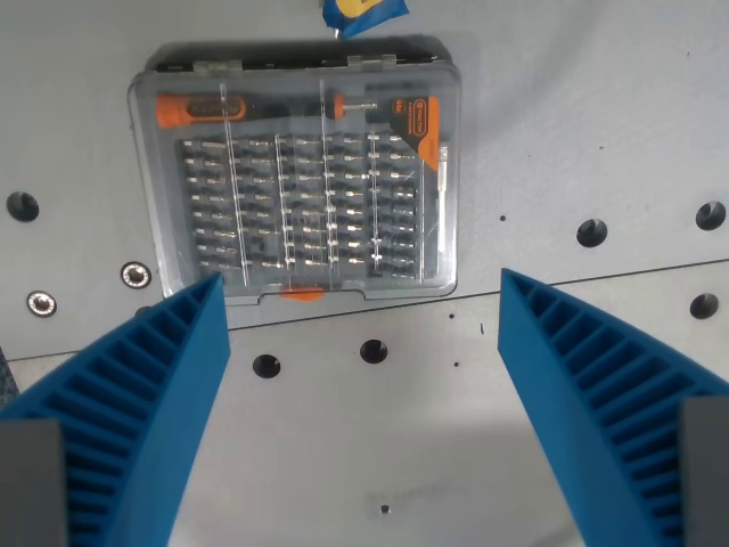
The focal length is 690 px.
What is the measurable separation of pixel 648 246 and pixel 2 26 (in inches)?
14.90

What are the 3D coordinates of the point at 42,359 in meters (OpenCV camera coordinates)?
(-0.206, 0.050, 0.439)

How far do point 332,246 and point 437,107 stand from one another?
97 mm

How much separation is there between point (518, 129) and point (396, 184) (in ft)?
0.249

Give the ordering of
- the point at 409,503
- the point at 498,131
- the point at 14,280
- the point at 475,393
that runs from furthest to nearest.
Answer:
the point at 409,503
the point at 475,393
the point at 14,280
the point at 498,131

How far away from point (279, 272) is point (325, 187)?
0.189 ft

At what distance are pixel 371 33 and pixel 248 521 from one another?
13.51 inches

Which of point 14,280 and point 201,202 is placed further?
point 14,280

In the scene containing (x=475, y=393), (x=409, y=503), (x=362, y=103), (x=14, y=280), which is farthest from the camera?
(x=409, y=503)

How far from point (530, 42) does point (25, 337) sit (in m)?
0.346

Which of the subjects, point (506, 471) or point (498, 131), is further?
point (506, 471)

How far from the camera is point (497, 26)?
1.192ft

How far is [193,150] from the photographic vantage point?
1.205ft

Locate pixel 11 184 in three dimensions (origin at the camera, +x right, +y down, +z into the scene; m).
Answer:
(-0.201, -0.055, 0.392)

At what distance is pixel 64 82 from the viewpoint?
1.216 ft

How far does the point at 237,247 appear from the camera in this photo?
39.1 centimetres

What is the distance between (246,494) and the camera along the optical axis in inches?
19.23

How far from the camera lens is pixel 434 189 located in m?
0.375

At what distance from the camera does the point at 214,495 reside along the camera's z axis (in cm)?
48.8

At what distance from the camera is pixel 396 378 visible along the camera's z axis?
0.452 meters

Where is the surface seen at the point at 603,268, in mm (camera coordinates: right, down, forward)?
(143, -8, 422)

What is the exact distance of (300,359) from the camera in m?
0.444

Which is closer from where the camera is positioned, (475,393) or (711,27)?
(711,27)
